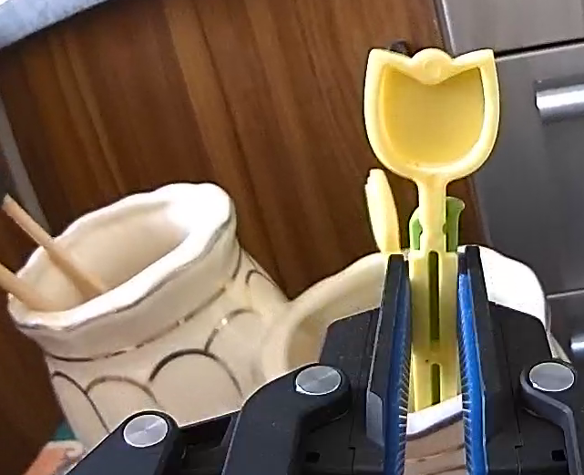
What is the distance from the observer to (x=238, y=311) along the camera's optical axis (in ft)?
0.538

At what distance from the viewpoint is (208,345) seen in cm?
15.4

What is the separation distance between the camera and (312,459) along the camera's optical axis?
0.259 ft

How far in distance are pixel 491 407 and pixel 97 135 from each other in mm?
500

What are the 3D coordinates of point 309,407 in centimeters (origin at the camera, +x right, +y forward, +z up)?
(0.2, 8.0, -2.5)

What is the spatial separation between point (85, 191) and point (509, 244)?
0.411 m

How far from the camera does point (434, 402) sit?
0.120 meters

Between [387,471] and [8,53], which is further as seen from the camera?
[8,53]

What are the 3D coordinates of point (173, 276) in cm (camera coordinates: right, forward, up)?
(-3.1, 14.5, -1.1)

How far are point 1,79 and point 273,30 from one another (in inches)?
12.96

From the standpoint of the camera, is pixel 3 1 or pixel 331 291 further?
pixel 3 1

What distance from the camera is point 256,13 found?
0.401m

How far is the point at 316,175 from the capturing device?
45.1 cm

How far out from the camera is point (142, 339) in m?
0.147

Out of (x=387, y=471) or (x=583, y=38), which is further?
(x=583, y=38)

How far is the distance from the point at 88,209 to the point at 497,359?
0.540 meters

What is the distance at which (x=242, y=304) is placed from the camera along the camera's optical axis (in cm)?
16.6

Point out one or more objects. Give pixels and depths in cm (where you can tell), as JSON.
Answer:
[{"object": "yellow tulip-shaped spoon", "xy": [431, 123], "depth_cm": 11.7}, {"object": "green utensil", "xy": [449, 223]}]
